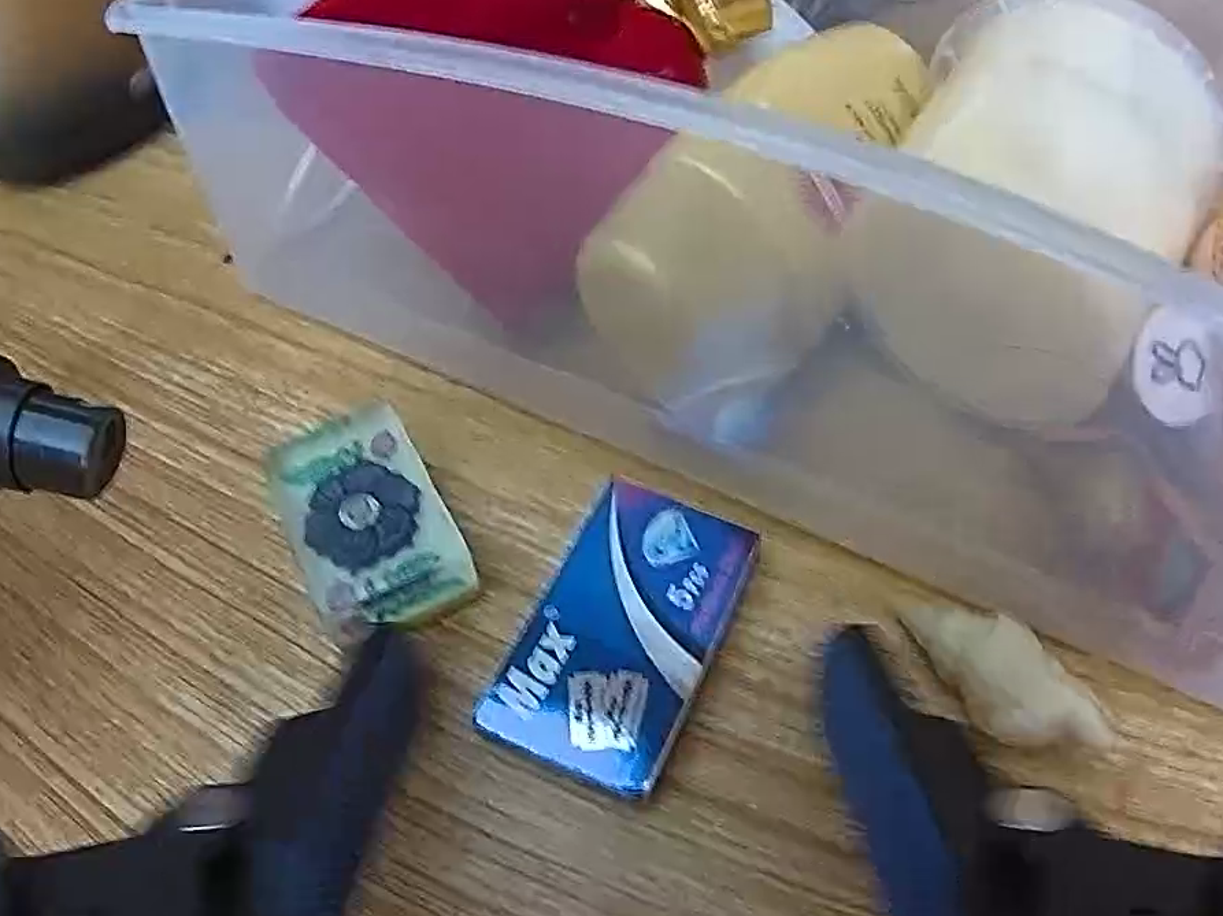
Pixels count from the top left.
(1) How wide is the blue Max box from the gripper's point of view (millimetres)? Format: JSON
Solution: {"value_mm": 27}
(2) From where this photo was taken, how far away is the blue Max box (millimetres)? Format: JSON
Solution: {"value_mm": 120}
